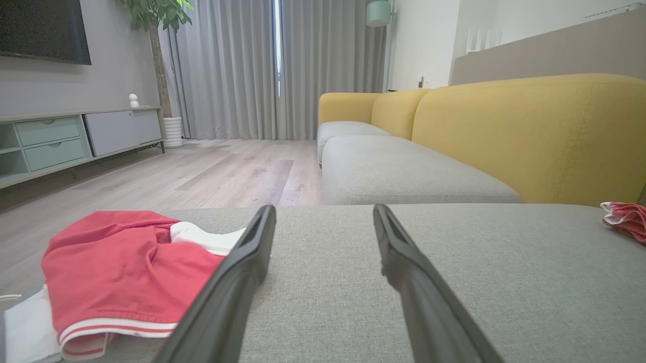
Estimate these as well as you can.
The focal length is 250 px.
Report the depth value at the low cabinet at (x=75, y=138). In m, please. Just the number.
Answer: 1.64
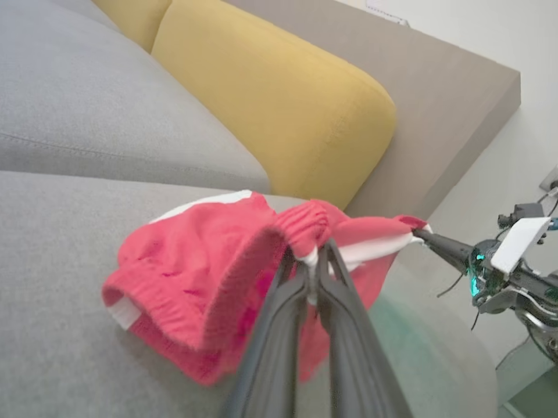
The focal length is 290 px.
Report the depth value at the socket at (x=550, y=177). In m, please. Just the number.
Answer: 0.79
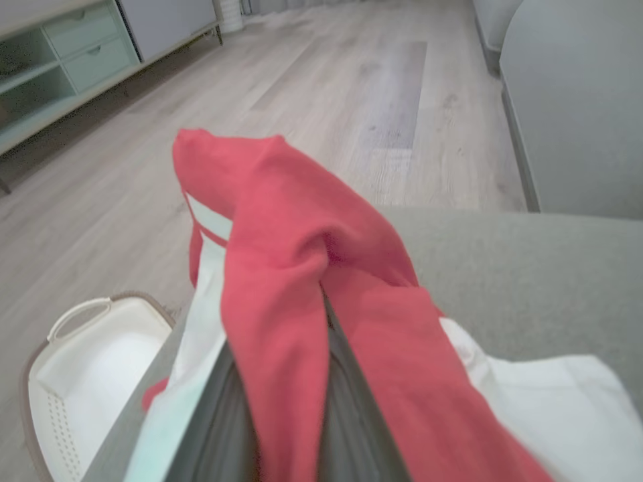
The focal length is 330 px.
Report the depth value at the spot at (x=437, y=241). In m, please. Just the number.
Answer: 0.28
